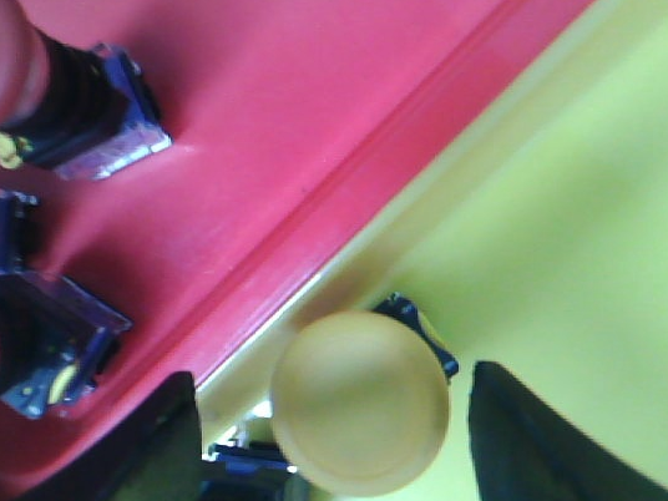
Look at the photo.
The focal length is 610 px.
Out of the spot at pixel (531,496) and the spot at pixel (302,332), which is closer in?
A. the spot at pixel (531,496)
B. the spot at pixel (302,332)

A

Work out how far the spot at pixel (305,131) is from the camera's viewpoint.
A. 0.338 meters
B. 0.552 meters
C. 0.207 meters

C

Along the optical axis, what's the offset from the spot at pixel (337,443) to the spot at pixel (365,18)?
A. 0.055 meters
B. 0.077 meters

B

